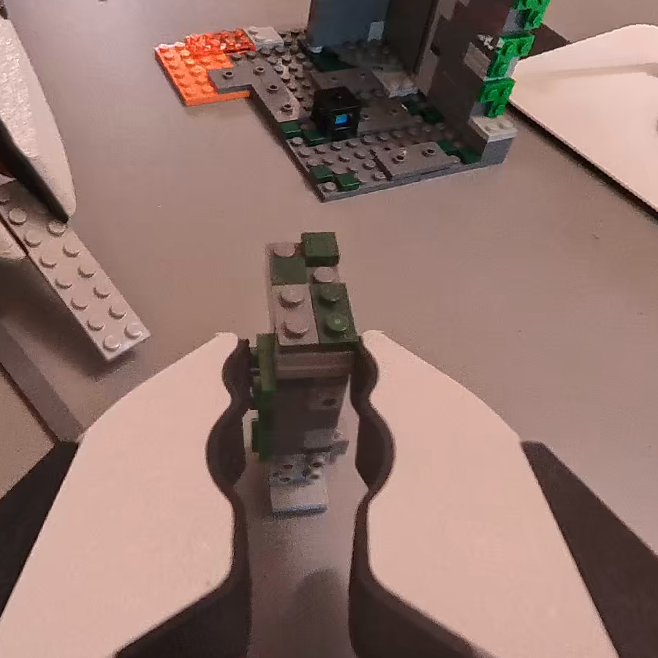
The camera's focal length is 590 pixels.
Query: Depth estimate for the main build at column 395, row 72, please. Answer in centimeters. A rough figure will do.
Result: ~32 cm.
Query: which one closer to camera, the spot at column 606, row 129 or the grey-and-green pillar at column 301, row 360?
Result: The grey-and-green pillar at column 301, row 360.
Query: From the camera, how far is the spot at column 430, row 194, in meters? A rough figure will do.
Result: ~0.27 m.
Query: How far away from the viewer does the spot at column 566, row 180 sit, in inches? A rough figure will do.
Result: ~11 in.
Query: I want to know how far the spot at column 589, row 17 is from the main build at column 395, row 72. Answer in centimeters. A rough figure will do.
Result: ~17 cm.
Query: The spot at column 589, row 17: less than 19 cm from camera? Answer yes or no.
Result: No.
